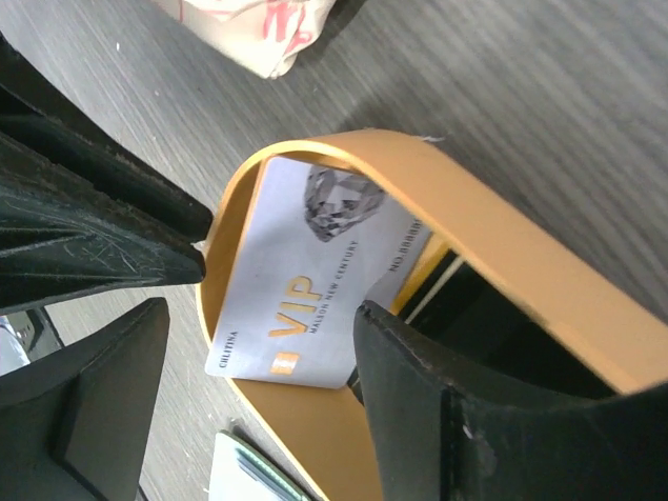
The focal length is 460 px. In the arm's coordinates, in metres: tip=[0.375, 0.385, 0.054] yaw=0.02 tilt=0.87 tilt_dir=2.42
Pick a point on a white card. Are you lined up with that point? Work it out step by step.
White card: at (300, 280)
Spot straight below the gripper: (257, 309)
Gap right in the picture ≈ 0.013 m
Gap up in the picture ≈ 0.012 m
Picture right, in the arm's axes = (cos(yaw), sin(yaw)) = (cos(0.02), sin(0.02)) = (1.000, 0.020)
Picture up, in the arm's axes = (-sin(yaw), cos(yaw)) = (-0.020, 1.000)
Move = gap right × picture right + gap up × picture up = 0.013 × (1.000, 0.020) + 0.012 × (-0.020, 1.000) = (0.013, 0.012) m
Goal = tip + move = (0.375, 0.385) + (0.013, 0.012) = (0.388, 0.397) m
Length of the move = √(0.013² + 0.012²) = 0.018 m
Lined up (within 0.02 m)? 0.018 < 0.02, so yes
